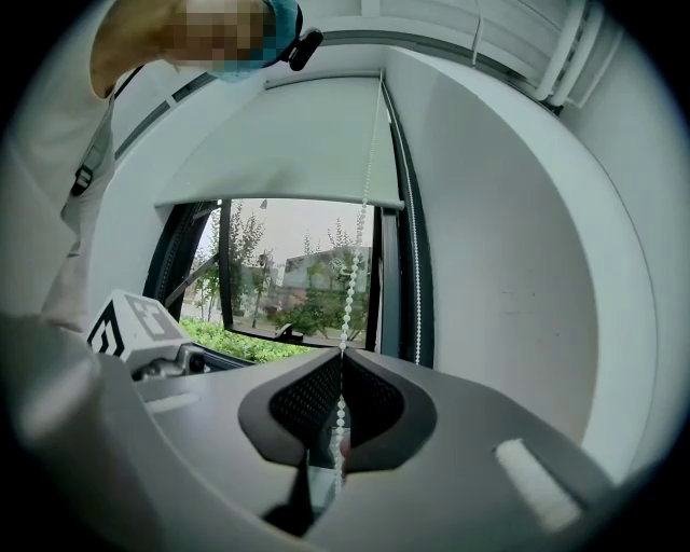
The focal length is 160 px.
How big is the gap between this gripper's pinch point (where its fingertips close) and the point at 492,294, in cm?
15.5

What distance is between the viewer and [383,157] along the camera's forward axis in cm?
38.7

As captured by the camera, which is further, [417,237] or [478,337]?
[417,237]

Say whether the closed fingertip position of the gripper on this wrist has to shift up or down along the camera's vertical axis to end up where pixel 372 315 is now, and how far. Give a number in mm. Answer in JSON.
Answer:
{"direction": "down", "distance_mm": 99}

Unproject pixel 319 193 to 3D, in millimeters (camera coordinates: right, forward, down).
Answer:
(-63, 351, -184)

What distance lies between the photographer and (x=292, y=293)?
61.8 cm

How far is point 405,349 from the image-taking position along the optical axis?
266 mm

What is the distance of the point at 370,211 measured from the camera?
54.5 centimetres

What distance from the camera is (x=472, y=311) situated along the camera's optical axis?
0.516 ft

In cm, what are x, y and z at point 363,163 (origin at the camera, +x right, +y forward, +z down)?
(4.5, 38.0, -28.9)

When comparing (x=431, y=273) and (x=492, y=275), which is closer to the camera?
(x=492, y=275)

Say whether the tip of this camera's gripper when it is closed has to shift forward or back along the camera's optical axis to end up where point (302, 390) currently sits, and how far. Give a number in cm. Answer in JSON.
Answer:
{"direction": "back", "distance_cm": 4.3}

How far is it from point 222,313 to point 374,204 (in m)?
0.73

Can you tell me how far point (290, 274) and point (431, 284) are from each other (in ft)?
1.66

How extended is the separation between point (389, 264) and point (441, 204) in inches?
5.79

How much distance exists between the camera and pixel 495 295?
123 millimetres

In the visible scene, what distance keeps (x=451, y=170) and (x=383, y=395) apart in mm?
291

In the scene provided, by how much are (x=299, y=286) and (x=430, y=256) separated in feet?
1.59

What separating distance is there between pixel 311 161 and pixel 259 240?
1.241 ft

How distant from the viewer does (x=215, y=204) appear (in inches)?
20.88

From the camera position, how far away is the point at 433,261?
26.9cm

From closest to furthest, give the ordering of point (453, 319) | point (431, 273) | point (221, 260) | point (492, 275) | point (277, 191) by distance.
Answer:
point (492, 275) < point (453, 319) < point (431, 273) < point (277, 191) < point (221, 260)

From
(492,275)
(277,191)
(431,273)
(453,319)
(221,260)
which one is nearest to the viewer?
(492,275)

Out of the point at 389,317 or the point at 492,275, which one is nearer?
the point at 492,275

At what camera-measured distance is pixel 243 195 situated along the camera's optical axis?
13.86 inches

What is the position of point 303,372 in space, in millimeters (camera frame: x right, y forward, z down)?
(-21, 70, 48)

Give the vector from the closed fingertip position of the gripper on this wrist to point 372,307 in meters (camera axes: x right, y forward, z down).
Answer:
(0.098, 0.461, 0.071)
